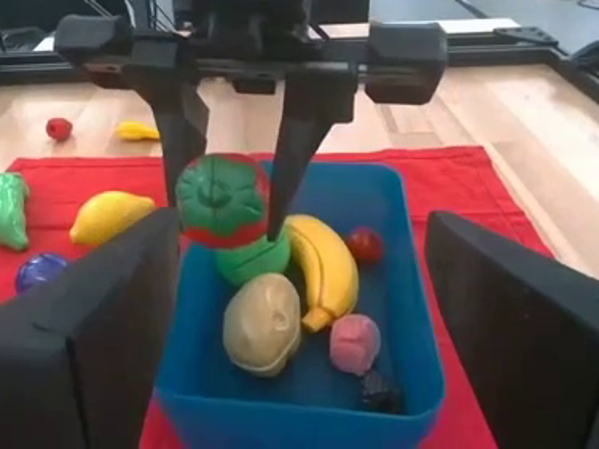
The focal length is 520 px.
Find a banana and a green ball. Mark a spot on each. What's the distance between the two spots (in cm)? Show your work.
Banana: pixel (321, 252), depth ≈ 32.8 cm
Green ball: pixel (260, 258), depth ≈ 31.9 cm
Gap in the image plane ≈ 3.9 cm
Depth gap = 32.8 − 31.9 = 0.9 cm
Total distance = √(gap in the image plane² + depth gap²) = √(3.9² + 0.9²) = 4.0 cm
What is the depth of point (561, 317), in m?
0.066
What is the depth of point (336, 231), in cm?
37.1
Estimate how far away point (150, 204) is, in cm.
38.9
